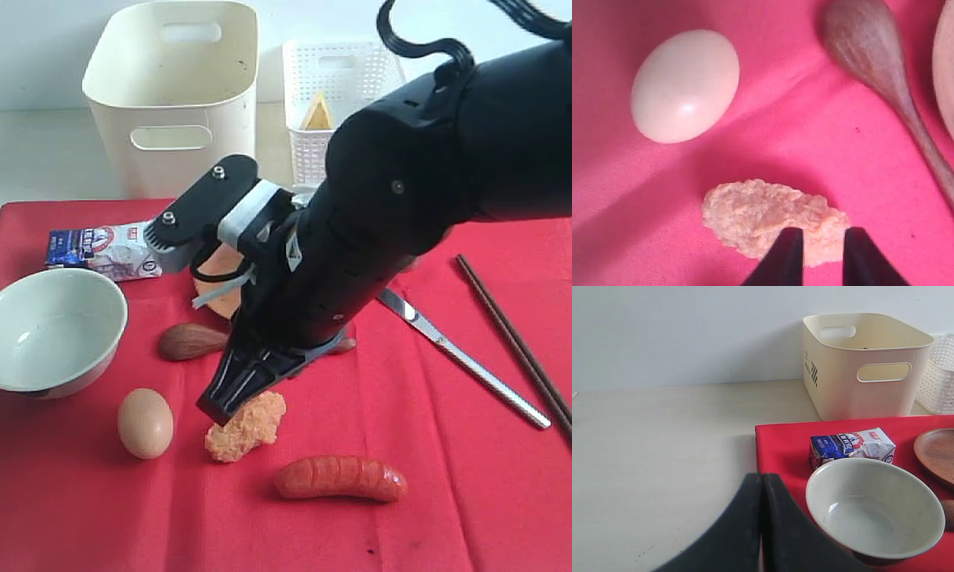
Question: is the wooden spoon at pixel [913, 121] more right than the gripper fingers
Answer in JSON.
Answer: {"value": true}

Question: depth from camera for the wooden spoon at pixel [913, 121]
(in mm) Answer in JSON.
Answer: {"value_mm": 206}

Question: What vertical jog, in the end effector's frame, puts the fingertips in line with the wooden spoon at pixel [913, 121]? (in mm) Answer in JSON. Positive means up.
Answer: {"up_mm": 11}

